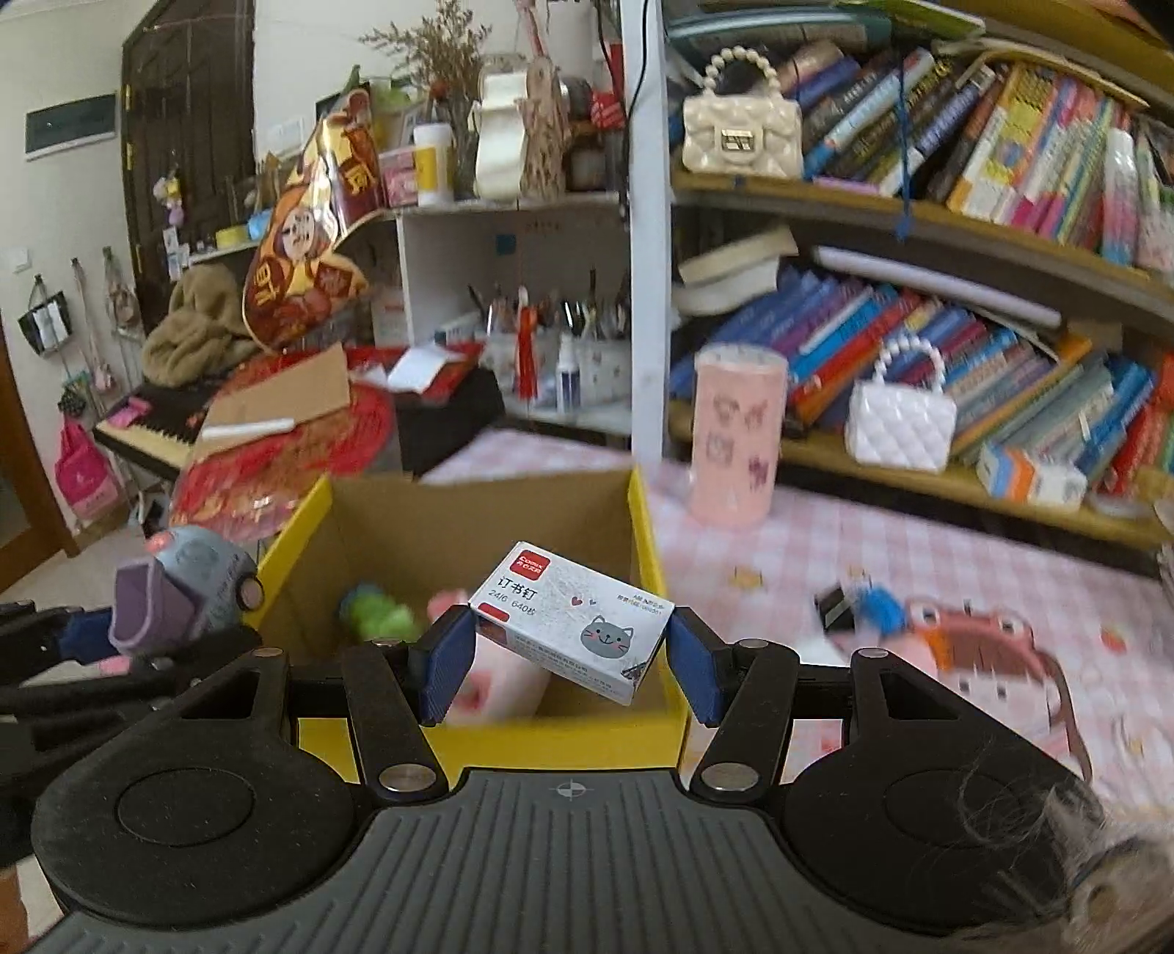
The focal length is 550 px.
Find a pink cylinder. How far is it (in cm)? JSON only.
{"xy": [737, 434], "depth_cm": 46.7}
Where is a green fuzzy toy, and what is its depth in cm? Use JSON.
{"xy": [378, 609], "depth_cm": 36.5}
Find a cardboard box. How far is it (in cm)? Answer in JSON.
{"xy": [650, 543], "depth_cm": 30.5}
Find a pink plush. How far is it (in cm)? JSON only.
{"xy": [499, 682], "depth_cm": 29.6}
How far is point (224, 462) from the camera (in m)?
0.62
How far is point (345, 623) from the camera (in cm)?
37.4
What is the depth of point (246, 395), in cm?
75.6
